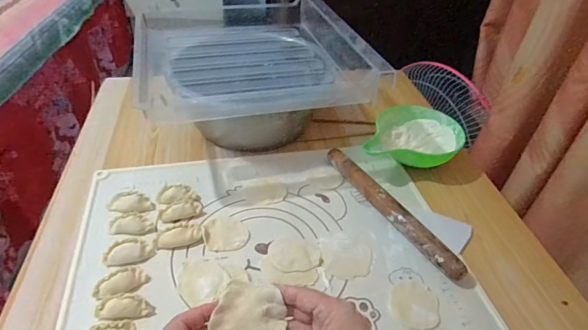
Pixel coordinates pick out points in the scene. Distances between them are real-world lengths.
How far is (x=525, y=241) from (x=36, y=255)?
2.184 feet

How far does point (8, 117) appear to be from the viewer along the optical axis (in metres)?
1.000

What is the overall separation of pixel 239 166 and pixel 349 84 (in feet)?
0.742

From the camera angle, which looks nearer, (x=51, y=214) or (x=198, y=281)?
(x=198, y=281)

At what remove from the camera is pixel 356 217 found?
1.928 ft

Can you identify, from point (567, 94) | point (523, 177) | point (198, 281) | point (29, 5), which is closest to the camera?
point (198, 281)

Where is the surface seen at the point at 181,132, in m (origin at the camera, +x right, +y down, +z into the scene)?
(-0.206, -0.058, 0.724)

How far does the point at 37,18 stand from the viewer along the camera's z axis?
1.180 m

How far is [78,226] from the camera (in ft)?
1.793

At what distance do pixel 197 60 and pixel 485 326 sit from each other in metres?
0.596

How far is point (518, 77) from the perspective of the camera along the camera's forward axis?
0.765 meters

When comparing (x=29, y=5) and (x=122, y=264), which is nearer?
(x=122, y=264)

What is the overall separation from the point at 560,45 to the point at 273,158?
0.527m

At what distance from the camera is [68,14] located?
1303 mm

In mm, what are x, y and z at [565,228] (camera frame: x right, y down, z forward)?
(511, 120, 749)

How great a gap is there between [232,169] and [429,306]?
0.361m

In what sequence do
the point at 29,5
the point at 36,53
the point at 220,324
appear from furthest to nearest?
the point at 29,5 > the point at 36,53 > the point at 220,324

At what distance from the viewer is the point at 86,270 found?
1.619ft

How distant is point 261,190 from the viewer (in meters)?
0.621

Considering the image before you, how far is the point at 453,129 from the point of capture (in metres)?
0.696

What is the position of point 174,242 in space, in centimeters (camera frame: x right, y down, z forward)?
(-15.8, 10.3, 52.5)

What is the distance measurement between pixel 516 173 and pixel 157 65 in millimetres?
721

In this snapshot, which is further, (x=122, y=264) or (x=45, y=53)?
(x=45, y=53)
